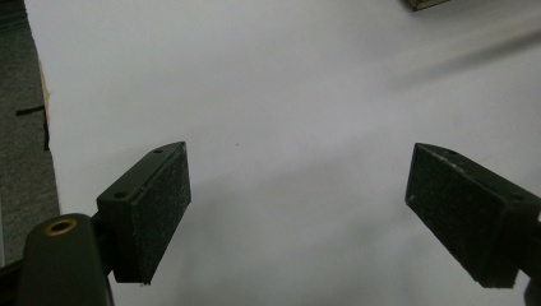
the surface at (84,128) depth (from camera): 13.3 cm
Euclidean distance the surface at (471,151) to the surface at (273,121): 9.7 cm
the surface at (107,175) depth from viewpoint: 12.6 cm
